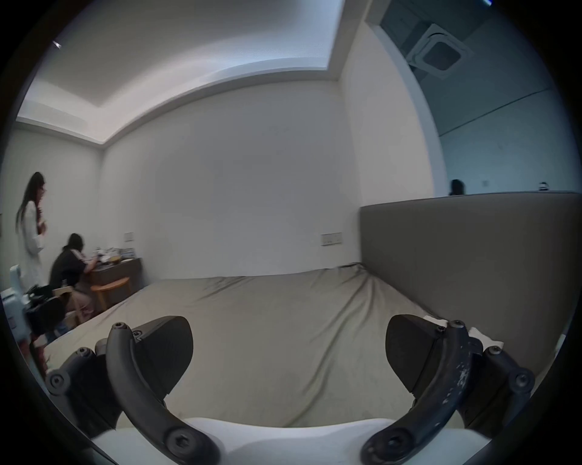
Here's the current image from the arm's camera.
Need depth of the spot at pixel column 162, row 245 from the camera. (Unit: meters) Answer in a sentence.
From where the picture was taken, the spot at pixel column 162, row 245 is about 1.40 m away.
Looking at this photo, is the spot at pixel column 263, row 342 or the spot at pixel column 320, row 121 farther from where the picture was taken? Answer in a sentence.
Between the spot at pixel column 263, row 342 and the spot at pixel column 320, row 121, the one lying at greater depth is the spot at pixel column 320, row 121.
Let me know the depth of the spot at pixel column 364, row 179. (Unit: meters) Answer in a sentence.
The spot at pixel column 364, row 179 lies at roughly 1.26 m from the camera.
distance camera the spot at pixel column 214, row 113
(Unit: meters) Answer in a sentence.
The picture puts the spot at pixel column 214, row 113 at a depth of 1.30 m.
